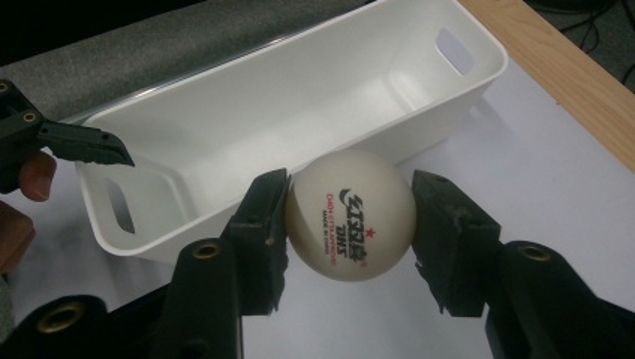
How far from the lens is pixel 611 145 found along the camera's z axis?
31.5 cm

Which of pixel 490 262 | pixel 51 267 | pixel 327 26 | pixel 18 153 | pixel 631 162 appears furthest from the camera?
pixel 631 162

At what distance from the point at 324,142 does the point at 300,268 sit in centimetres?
11.5

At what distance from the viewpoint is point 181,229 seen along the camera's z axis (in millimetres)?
173

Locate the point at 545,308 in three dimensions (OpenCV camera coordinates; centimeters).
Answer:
(3.9, 2.2, 5.5)

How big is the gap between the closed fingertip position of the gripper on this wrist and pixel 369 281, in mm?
161

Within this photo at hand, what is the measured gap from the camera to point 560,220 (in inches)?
10.59

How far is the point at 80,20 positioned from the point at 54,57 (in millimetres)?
275

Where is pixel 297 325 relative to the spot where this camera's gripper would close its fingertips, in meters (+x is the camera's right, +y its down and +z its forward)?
(-0.023, 0.102, 0.129)

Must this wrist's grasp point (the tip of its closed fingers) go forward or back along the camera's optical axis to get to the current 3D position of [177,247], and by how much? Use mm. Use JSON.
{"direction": "forward", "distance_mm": 82}

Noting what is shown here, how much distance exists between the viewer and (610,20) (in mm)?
1252

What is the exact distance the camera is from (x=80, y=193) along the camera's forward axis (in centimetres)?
29.0

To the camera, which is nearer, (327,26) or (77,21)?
(327,26)

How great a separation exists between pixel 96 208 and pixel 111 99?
1220mm

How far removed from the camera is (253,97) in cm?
26.0

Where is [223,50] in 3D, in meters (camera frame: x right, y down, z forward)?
(-0.357, -0.496, 1.246)

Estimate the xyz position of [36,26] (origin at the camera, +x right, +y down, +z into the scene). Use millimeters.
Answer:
(-922, -504, 1066)

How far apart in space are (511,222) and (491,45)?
142 millimetres

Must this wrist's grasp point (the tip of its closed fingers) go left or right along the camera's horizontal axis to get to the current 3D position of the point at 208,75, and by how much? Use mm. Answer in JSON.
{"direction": "left", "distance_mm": 82}

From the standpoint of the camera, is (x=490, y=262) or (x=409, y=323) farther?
(x=409, y=323)

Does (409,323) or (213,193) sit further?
(213,193)

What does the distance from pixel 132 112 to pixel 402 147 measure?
0.630 ft

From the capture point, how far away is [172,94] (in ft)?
0.721

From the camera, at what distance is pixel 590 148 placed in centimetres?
29.5

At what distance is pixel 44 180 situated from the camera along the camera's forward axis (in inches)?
7.03

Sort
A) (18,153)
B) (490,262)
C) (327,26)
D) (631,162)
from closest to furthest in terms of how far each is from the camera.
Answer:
(490,262)
(18,153)
(327,26)
(631,162)

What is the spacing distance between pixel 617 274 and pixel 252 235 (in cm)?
31.0
